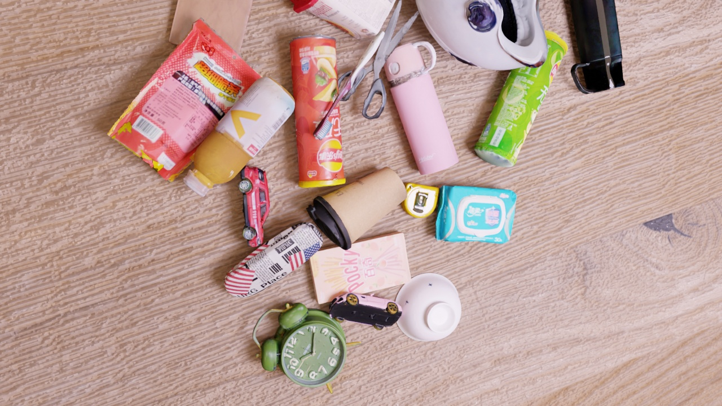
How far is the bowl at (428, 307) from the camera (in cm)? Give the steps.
Edges: (428, 272), (428, 341)
Actual size across the line of sight: about 11.2 cm
Size in pixels = 341 - 272 = 69 px
Focal length: about 520 px
Distance from the camera = focal length * actual size / size in pixels = 520 * 11.2 / 69 = 84.4 cm
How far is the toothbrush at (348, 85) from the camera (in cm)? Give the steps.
Edges: (383, 32), (316, 138)
Actual size across the line of sight: about 18.0 cm
Size in pixels = sqrt((383 - 316)^2 + (138 - 32)^2) = 125 px
Distance from the camera = focal length * actual size / size in pixels = 520 * 18.0 / 125 = 74.9 cm
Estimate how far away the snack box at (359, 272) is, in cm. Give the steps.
Edges: (312, 278), (407, 257)
Actual size across the line of sight: about 15.6 cm
Size in pixels = sqrt((407 - 312)^2 + (278 - 257)^2) = 97 px
Distance from the camera = focal length * actual size / size in pixels = 520 * 15.6 / 97 = 83.6 cm
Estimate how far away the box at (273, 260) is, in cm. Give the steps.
Edges: (227, 291), (318, 230)
Actual size across the line of sight: about 16.5 cm
Size in pixels = sqrt((318 - 227)^2 + (291 - 230)^2) = 110 px
Distance from the camera = focal length * actual size / size in pixels = 520 * 16.5 / 110 = 78.0 cm
